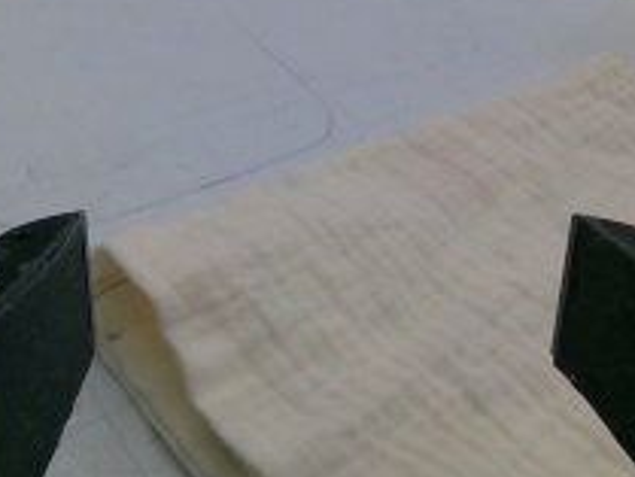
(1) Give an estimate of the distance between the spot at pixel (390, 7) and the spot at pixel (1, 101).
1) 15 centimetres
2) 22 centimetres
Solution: 2) 22 centimetres
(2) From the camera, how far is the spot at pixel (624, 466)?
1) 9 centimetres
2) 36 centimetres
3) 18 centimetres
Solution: 3) 18 centimetres
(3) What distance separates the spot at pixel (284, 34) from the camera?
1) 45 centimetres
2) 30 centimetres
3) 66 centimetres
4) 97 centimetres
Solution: 2) 30 centimetres
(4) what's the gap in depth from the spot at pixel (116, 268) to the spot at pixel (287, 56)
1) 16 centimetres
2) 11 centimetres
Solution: 2) 11 centimetres
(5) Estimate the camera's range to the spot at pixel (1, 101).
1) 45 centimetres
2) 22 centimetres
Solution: 2) 22 centimetres
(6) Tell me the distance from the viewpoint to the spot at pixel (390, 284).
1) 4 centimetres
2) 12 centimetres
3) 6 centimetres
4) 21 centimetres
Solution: 4) 21 centimetres
